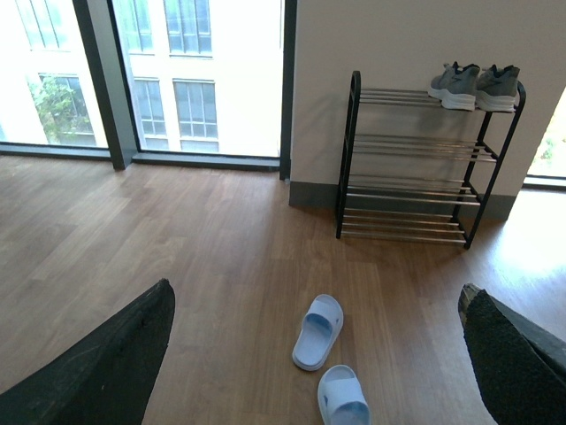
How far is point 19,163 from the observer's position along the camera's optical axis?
1676 millimetres

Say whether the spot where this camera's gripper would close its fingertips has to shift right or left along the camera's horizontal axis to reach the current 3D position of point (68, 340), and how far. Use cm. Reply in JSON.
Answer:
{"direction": "left", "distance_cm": 49.9}

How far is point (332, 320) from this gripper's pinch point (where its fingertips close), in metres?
0.739

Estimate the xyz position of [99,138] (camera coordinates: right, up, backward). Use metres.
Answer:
(-0.954, 0.409, -1.826)

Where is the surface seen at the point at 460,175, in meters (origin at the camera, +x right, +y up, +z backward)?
(0.614, 0.143, -1.214)

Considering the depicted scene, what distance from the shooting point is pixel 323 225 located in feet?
4.026

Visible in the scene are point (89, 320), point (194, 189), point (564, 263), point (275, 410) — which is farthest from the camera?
point (194, 189)

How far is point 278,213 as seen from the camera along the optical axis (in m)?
1.290

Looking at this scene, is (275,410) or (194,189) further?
(194,189)

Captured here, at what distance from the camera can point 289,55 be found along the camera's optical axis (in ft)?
4.082

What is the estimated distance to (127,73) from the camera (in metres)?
1.556

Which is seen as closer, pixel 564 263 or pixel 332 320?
pixel 332 320

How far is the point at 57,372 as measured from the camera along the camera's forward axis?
65mm

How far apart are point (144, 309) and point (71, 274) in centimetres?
108.2

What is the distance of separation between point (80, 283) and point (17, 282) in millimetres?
176

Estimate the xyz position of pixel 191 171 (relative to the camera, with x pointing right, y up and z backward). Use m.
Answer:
(-0.415, 0.208, -1.604)

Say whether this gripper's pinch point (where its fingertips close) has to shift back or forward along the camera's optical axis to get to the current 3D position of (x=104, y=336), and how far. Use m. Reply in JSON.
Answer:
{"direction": "back", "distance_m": 0.027}

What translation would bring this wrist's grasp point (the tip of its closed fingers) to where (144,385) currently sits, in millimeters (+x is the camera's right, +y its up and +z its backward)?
(-42, -19, 17)

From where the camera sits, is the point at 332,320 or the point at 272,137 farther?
the point at 272,137

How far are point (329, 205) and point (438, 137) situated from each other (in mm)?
430

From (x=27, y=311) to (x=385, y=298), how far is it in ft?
2.971

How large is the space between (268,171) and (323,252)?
2.069ft

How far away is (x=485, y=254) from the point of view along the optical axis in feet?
3.583

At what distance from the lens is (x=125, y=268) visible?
1.022m

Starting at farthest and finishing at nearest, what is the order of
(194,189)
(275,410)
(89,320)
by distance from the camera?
(194,189) → (89,320) → (275,410)

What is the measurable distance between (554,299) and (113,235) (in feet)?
4.311

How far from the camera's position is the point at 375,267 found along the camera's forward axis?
102.9 cm
